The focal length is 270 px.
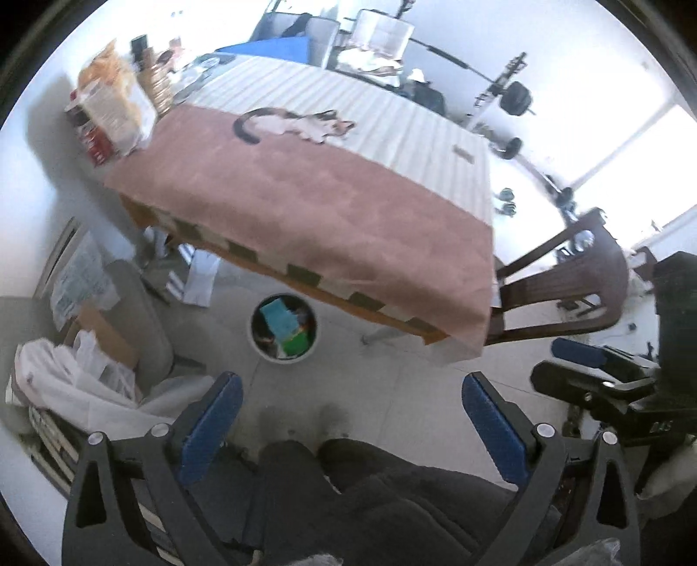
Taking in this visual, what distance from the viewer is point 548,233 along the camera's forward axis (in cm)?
194.6

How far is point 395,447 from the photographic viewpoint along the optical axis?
1.060 meters

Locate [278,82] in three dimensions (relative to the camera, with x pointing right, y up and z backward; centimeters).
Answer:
(-22.5, 64.2, -60.7)

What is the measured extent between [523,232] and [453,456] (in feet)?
5.612

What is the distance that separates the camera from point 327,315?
3.855 feet

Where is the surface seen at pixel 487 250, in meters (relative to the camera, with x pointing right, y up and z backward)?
(0.323, 0.106, -0.585)

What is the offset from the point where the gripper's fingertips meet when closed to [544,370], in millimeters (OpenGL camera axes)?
(130, -16, -13)

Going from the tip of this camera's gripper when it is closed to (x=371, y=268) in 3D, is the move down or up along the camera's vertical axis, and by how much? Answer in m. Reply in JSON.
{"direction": "up", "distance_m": 0.083}

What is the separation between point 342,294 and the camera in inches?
22.53

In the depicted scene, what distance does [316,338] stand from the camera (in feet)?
2.924

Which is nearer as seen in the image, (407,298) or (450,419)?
(407,298)

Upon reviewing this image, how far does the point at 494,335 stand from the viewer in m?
0.947

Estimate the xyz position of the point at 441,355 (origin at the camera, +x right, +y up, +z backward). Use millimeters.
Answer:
(236, -158, -676)

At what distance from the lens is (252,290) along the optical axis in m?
1.123

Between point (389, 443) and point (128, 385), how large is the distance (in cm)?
102.3

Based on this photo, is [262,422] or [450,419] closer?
[262,422]

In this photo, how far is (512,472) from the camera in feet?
0.232

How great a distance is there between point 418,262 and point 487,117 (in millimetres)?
2469

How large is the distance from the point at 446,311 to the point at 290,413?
31.13 inches

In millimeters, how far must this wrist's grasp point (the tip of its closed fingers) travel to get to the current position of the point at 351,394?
1037

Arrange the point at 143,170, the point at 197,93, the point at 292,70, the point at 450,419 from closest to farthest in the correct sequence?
the point at 143,170, the point at 197,93, the point at 292,70, the point at 450,419

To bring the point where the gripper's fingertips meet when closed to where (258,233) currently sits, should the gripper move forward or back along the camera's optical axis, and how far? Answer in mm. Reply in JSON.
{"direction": "forward", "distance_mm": 335}

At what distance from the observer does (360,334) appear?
118.5 centimetres

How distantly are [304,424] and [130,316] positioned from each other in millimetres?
769

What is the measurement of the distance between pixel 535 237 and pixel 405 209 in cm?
192.4

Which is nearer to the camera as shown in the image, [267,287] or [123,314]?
[123,314]

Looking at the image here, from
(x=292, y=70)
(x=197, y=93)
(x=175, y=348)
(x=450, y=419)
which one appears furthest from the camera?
(x=450, y=419)
